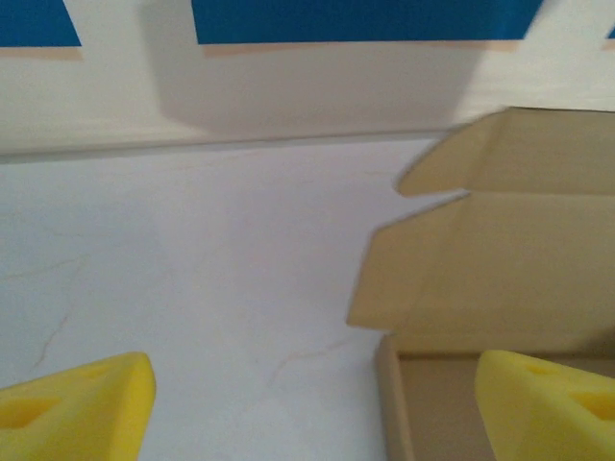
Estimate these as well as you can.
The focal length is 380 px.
* **pixel (490, 37) depth:** 0.483 m.
* **depth to pixel (219, 204):** 0.453 m.
* **depth of pixel (166, 100):** 0.476 m.
